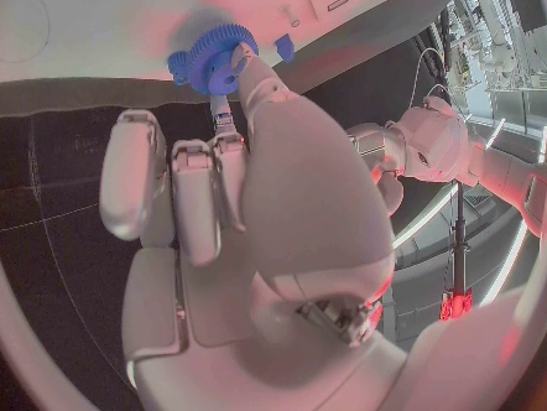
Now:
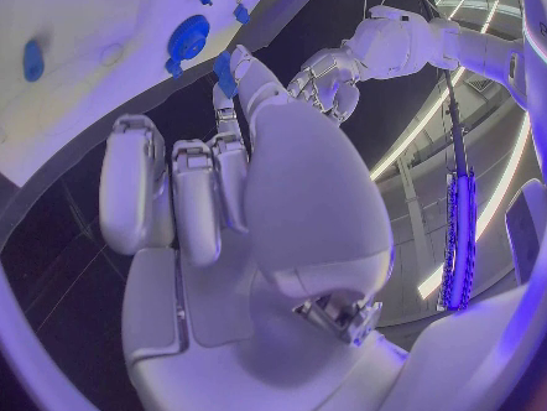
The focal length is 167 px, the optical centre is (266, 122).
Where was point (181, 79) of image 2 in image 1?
[182, 90]
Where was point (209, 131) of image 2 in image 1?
hidden
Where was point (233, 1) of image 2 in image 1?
[284, 24]
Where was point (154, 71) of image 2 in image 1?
[151, 57]
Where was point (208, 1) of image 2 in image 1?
out of view
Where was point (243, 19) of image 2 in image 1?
[285, 54]
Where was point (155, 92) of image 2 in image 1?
[147, 88]
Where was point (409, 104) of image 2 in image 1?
[408, 210]
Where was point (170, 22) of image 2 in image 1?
out of view
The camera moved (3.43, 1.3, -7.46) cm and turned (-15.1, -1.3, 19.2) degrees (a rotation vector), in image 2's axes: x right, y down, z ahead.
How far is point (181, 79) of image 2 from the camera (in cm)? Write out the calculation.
Same point in image 1: (182, 90)
Lens distortion: too large to triangulate
Depth ~ 30.3 cm
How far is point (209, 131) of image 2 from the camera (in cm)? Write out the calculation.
Same point in image 1: hidden, so can't triangulate
Depth ~ 79.7 cm
